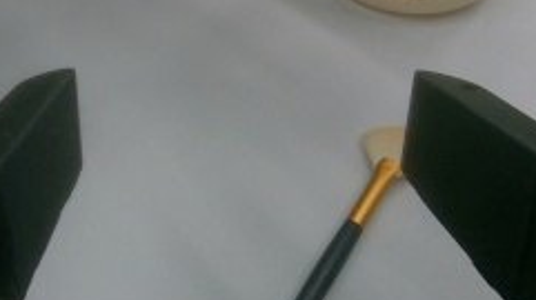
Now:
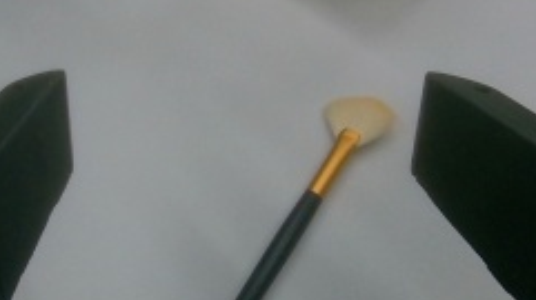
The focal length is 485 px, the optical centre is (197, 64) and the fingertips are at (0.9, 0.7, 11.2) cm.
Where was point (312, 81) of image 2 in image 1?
[348, 109]
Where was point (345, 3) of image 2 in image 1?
[380, 32]
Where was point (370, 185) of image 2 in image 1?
[410, 216]
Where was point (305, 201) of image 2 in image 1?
[346, 230]
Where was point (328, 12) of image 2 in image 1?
[362, 41]
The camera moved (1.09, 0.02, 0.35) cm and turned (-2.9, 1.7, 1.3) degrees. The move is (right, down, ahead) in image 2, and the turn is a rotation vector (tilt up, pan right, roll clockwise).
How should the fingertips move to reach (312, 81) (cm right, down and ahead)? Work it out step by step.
In image 1: (348, 109)
Lens distortion: small
Without the rotation = (348, 109) rotated by (2.9, -1.7, -1.3) degrees = (333, 81)
Parallax in x = 333 - 312 = 21 px
Pixels from centre = 333 - 197 = 136 px
Depth = (focal length * move right - pixels from centre * move ahead) / parallax = (485 * 1.09 - 136 * 0.35) / 21 = (528.65 - 47.6) / 21 = 481.05 / 21 = 22.9 cm
Right of the camera = (x - centre x) * depth / focal length = (312 - 197) * 22.9 / 485 = 5.4 cm
Down from the camera = (y - centre y) * depth / focal length = (81 - 64) * 22.9 / 485 = 0.8 cm
From the fingertips = (right, down, depth) - fingertips = (5.4, 0.8, 22.9) - (0.9, 0.7, 11.2) = (4.5, 0.1, 11.7) cm
Is that point where the fingertips would close? no
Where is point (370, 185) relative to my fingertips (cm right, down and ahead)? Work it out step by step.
In image 1: (410, 216)
Lens distortion: small
Without the rotation = (410, 216) rotated by (2.9, -1.7, -1.3) degrees = (393, 183)
Parallax in x = 393 - 370 = 23 px
Pixels from centre = 393 - 197 = 196 px
Depth = (focal length * move right - pixels from centre * move ahead) / parallax = (485 * 1.09 - 196 * 0.35) / 23 = (528.65 - 68.6) / 23 = 460.05 / 23 = 20.0 cm
Right of the camera = (x - centre x) * depth / focal length = (370 - 197) * 20.0 / 485 = 7.1 cm
Down from the camera = (y - centre y) * depth / focal length = (185 - 64) * 20.0 / 485 = 5.0 cm
From the fingertips = (right, down, depth) - fingertips = (7.1, 5.0, 20.0) - (0.9, 0.7, 11.2) = (6.2, 4.3, 8.8) cm
Is that point where the fingertips would close? no
